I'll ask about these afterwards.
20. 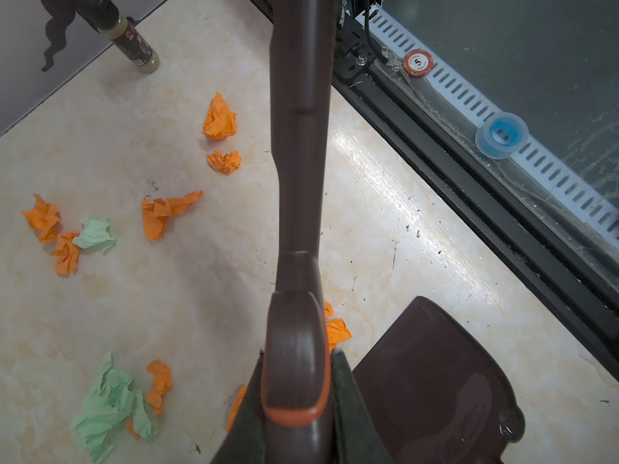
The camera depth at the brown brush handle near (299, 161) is 9 centimetres.
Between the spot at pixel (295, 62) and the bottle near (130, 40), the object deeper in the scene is the bottle near (130, 40).
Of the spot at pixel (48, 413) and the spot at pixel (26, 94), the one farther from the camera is the spot at pixel (26, 94).
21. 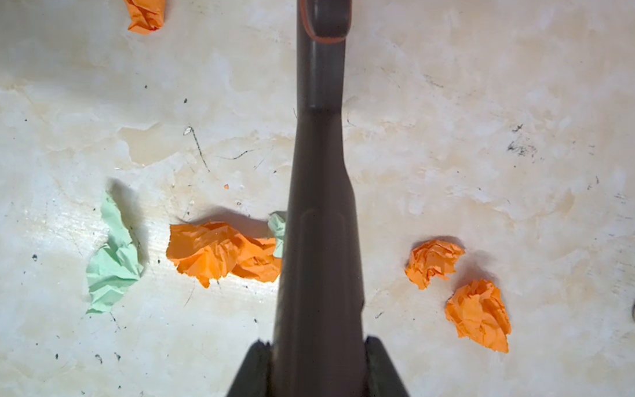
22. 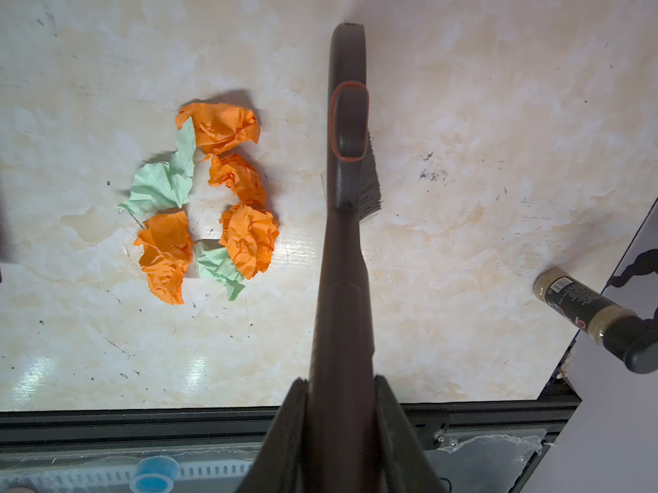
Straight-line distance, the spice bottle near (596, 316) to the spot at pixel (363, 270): 28 centimetres.
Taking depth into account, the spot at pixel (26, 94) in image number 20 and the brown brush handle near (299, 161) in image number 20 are 67 centimetres apart.
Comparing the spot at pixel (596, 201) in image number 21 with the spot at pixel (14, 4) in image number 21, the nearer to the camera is the spot at pixel (14, 4) in image number 21.
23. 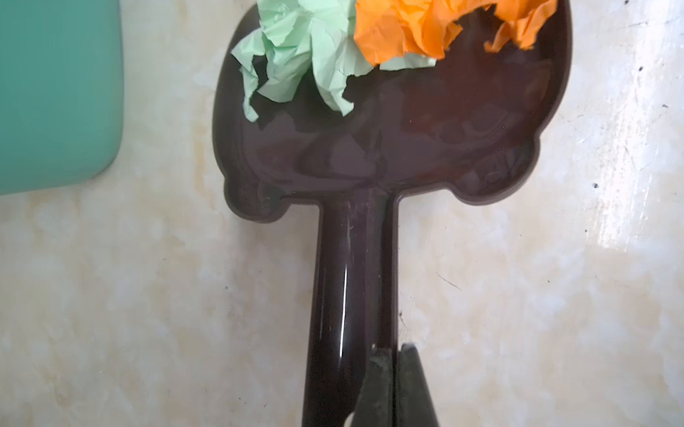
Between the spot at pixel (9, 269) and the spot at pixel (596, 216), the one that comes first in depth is the spot at pixel (596, 216).
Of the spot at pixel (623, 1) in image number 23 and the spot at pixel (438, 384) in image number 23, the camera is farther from the spot at pixel (438, 384) in image number 23.
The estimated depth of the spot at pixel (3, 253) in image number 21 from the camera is 29 centimetres.
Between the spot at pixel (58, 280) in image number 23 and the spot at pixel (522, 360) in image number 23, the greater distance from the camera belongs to the spot at pixel (58, 280) in image number 23.
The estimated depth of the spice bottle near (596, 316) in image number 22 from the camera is 25 centimetres.
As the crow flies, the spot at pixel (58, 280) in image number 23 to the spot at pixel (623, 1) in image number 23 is 46 centimetres.
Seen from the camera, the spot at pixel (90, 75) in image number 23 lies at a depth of 24 centimetres.
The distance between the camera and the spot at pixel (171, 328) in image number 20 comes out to 34 centimetres.
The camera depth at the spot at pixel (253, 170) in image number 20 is 36 centimetres.
